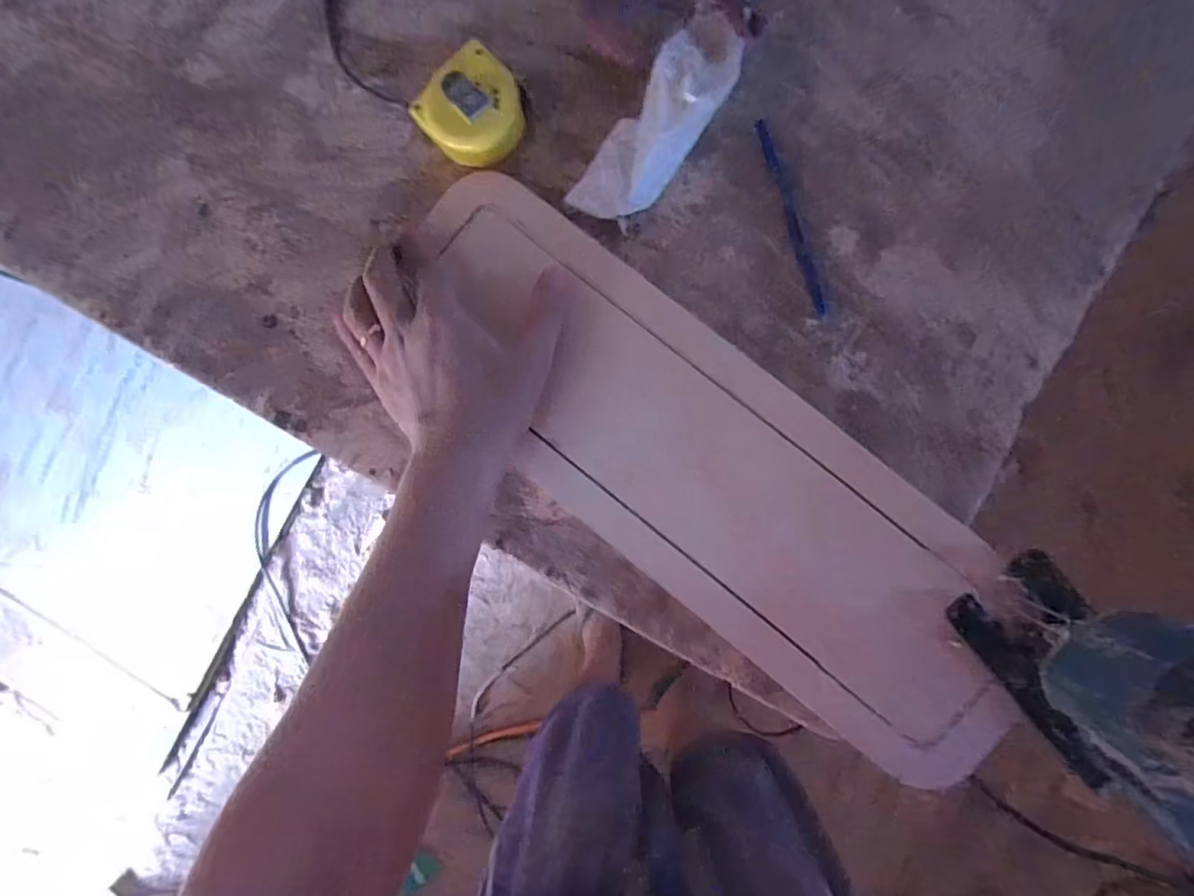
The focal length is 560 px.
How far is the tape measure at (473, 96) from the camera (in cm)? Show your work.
Edge pixels: (436, 69), (515, 149)
Real size across the line of sight ≈ 7.6 cm
Apparent size = √((515 − 436)² + (149 − 69)²) = 112 px
Distance from the camera = focal length × real size ÷ apparent size = 560 × 7.6 ÷ 112 = 38.0 cm
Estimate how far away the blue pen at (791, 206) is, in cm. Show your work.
Edge pixels: (761, 118), (825, 317)
Real size across the line of sight ≈ 13.9 cm
Apparent size = √((825 − 761)² + (317 − 118)²) = 209 px
Distance from the camera = focal length × real size ÷ apparent size = 560 × 13.9 ÷ 209 = 37.2 cm
